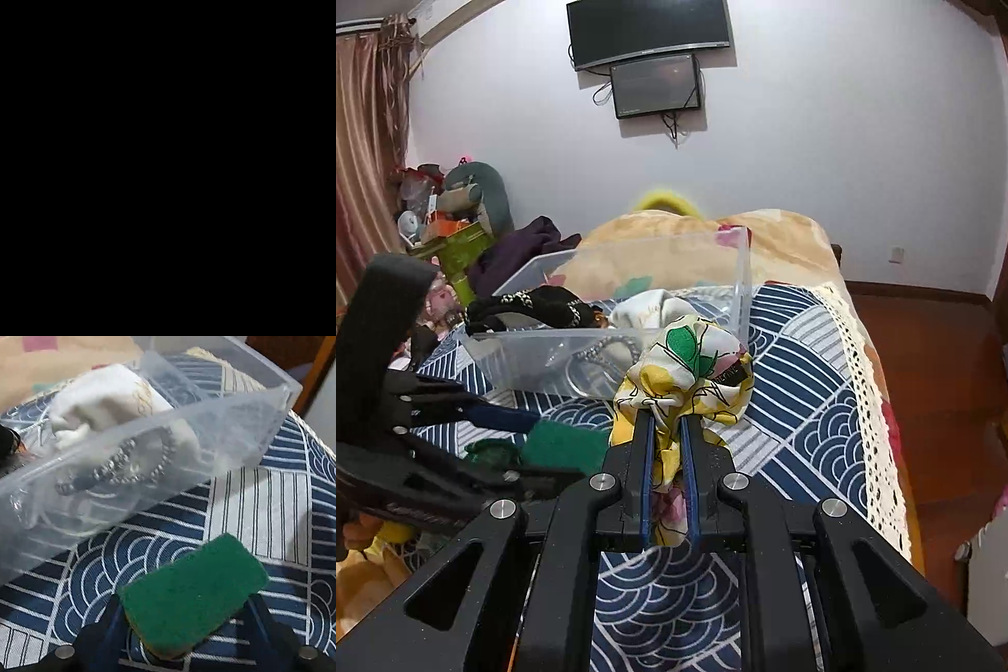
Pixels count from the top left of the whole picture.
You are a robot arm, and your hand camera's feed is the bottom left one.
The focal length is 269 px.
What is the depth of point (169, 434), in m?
0.104
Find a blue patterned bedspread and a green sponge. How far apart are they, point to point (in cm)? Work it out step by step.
Blue patterned bedspread: at (274, 513), depth: about 17.4 cm
Green sponge: at (194, 587), depth: about 11.2 cm
Offset in the image plane: about 6.7 cm
Depth offset = 17.4 - 11.2 = 6.2 cm
Total distance = sqrt(offset in the image plane^2 + depth offset^2) = sqrt(6.7^2 + 6.2^2) = 9.1 cm
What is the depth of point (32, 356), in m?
0.153
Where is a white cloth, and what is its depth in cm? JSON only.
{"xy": [100, 402], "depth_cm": 12.8}
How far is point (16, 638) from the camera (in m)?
0.112
